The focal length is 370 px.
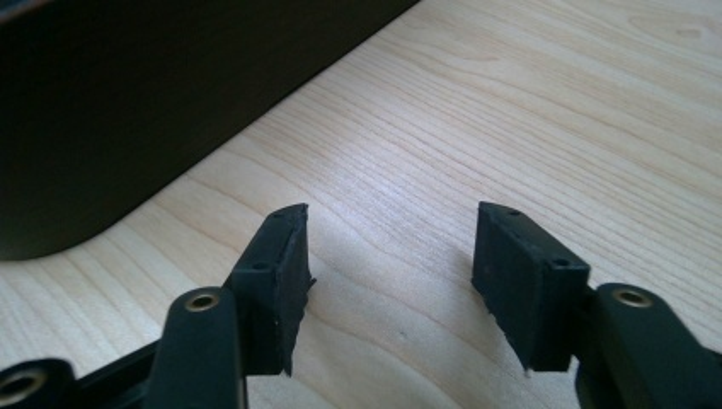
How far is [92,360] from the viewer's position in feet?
0.33

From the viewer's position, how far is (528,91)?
146 millimetres

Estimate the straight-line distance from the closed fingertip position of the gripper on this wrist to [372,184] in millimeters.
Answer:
20

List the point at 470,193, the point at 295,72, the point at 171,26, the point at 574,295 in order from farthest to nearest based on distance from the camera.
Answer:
the point at 295,72 → the point at 470,193 → the point at 171,26 → the point at 574,295

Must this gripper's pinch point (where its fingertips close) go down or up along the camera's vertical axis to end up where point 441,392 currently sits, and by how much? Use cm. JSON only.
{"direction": "down", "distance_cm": 4.1}

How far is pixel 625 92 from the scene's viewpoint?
0.14 meters

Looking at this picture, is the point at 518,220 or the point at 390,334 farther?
the point at 390,334

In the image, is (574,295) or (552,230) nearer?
(574,295)

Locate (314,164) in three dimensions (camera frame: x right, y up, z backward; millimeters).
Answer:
(-16, 14, -132)

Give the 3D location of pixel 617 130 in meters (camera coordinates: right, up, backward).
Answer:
(0.093, 0.027, -0.134)

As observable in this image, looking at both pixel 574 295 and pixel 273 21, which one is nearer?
pixel 574 295

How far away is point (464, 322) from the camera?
0.10 metres

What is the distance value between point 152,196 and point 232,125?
37 millimetres

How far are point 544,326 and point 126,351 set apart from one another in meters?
0.11

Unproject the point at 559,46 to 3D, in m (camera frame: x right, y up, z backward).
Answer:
(0.086, 0.068, -0.159)

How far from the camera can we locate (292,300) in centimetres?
7.5

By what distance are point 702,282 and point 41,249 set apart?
19.6 cm

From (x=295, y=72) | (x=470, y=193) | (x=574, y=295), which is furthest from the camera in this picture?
(x=295, y=72)

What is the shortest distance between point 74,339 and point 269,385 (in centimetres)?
5.9

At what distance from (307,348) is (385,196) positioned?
5.3cm

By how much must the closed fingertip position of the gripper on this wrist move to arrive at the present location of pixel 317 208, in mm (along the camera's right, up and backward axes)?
(-23, 5, -10)

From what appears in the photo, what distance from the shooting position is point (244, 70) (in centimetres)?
12.6

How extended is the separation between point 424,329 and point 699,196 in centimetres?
10.0

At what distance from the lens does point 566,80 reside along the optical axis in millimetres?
148

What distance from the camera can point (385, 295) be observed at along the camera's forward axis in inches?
4.18

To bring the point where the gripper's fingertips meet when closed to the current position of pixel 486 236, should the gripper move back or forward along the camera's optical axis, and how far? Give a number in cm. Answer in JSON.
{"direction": "back", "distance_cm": 2.8}

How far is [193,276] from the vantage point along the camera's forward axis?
0.11 m
